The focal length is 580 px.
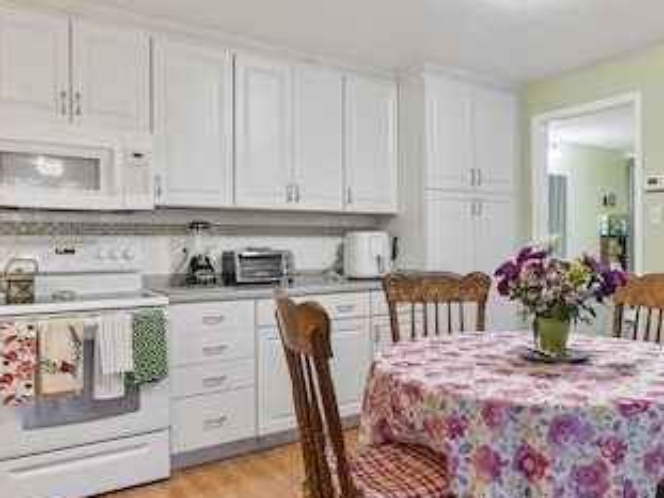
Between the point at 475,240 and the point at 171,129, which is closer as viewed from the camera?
the point at 171,129

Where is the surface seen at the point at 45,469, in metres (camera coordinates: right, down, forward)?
(-1.25, 0.98, 2.74)

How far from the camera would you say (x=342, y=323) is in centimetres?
359

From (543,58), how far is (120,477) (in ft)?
11.4

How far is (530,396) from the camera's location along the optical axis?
54.8 inches

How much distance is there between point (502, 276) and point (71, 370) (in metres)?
1.95

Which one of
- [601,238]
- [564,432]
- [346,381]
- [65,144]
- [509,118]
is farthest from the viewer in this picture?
[601,238]

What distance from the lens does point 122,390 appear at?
112 inches

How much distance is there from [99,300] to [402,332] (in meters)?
1.83

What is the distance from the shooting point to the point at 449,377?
159 cm

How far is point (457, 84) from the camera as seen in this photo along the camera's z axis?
4.10m

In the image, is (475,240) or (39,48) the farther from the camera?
(475,240)

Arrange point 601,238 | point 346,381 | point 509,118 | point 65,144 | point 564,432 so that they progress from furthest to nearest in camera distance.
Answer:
1. point 601,238
2. point 509,118
3. point 346,381
4. point 65,144
5. point 564,432

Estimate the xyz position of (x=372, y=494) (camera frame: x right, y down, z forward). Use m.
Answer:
(0.11, 0.64, 1.52)

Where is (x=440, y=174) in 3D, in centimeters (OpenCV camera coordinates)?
(78, -52, 401)

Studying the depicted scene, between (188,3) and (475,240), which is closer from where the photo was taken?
(188,3)

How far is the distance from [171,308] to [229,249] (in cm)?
83

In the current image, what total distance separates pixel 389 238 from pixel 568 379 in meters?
2.66

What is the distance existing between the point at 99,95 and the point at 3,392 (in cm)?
153

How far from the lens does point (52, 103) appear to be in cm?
308

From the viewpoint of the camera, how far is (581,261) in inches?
70.1

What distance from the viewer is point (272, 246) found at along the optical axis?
3992 mm

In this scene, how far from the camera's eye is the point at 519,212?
4.42 m
